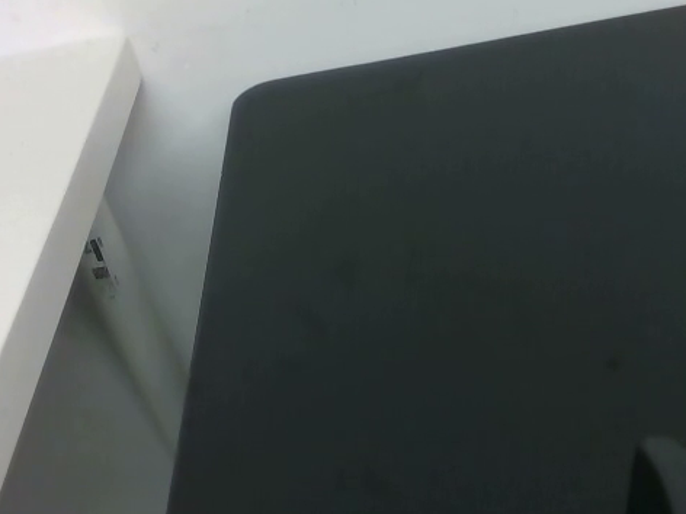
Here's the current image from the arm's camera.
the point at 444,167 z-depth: 0.595 meters
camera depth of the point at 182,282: 0.917 meters
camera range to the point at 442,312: 0.479 meters
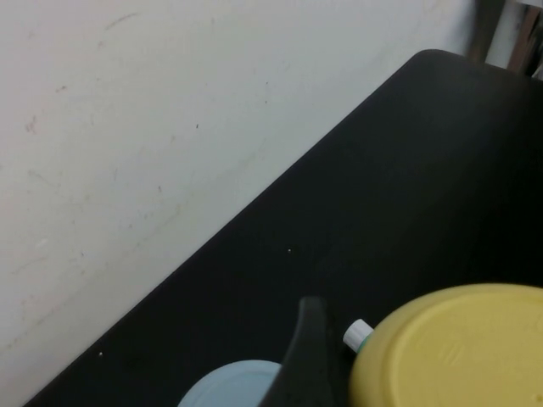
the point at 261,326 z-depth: 0.367 meters
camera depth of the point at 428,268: 0.413 meters
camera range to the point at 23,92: 0.248 meters
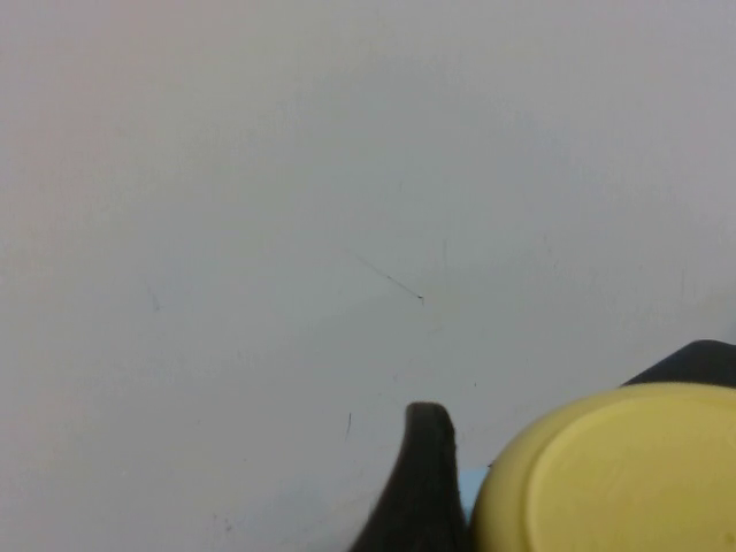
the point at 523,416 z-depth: 0.878 meters
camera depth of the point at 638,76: 0.771 meters
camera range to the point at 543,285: 0.831 meters
